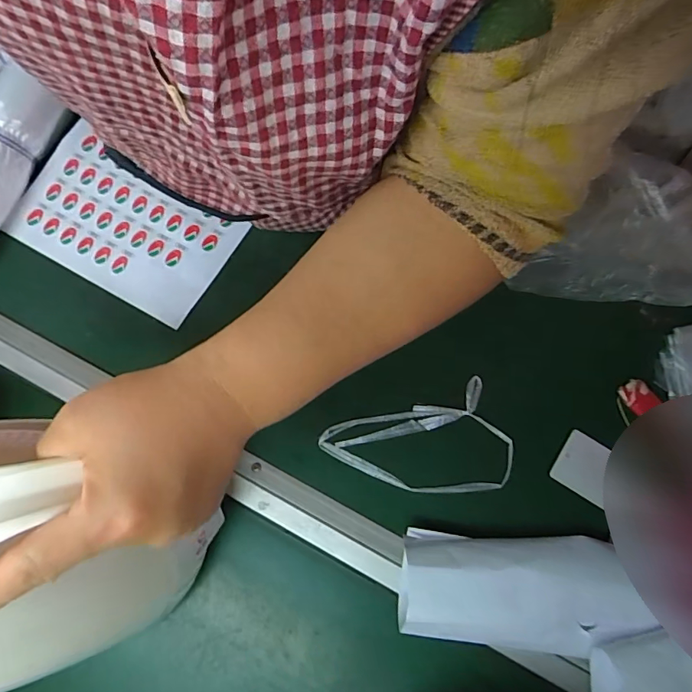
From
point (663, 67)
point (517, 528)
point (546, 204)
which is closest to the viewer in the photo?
point (663, 67)

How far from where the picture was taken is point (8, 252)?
1.580 ft

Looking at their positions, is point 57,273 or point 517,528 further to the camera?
point 57,273

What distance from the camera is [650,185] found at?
0.382 metres

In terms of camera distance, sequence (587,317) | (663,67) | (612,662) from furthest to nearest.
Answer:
(587,317) > (612,662) > (663,67)

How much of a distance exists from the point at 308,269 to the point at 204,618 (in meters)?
0.310

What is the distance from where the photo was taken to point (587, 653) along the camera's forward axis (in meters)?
0.348

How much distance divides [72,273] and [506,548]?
0.479m

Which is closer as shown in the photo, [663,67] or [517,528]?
[663,67]

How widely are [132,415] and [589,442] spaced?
0.388m

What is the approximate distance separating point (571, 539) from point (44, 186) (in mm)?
617

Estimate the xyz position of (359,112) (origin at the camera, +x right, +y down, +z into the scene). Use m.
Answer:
(0.007, -0.115, 0.230)

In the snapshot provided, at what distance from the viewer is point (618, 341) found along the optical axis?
18.46 inches

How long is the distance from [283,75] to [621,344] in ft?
1.357

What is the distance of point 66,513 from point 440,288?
0.663 ft

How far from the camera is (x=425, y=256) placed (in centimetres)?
24.7

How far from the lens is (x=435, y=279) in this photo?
249 millimetres

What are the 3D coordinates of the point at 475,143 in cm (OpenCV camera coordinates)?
(6.2, -9.7, 22.4)

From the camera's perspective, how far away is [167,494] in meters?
0.197

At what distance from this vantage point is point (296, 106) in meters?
0.215

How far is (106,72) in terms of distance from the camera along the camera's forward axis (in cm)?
24.7

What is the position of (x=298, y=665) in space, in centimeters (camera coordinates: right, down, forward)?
(-3.8, 25.3, 36.9)

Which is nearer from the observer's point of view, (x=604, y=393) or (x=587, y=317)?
(x=604, y=393)
